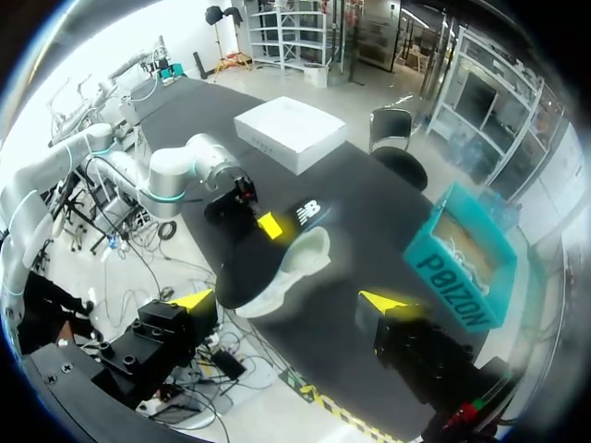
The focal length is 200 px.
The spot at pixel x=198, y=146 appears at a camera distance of 42 cm.
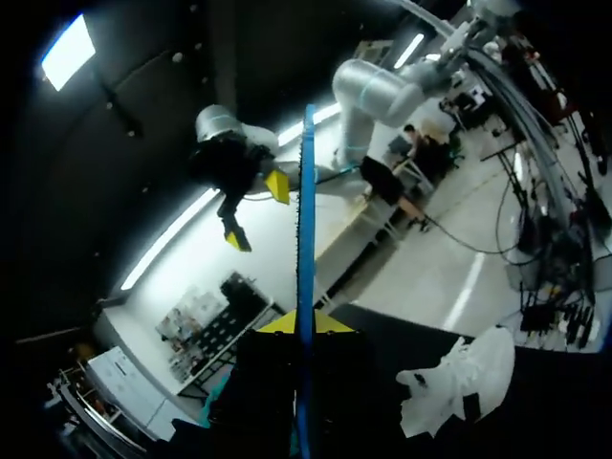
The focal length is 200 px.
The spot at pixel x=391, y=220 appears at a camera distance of 366 cm.
